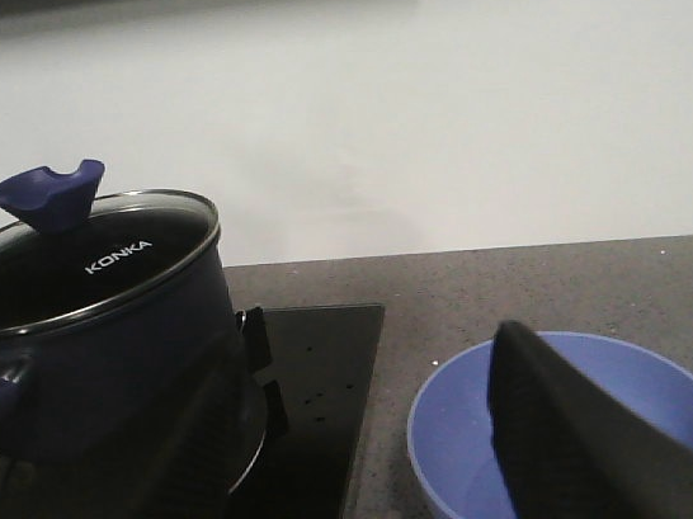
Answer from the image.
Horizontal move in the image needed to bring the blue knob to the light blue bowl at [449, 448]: right.
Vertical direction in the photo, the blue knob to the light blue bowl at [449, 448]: down.
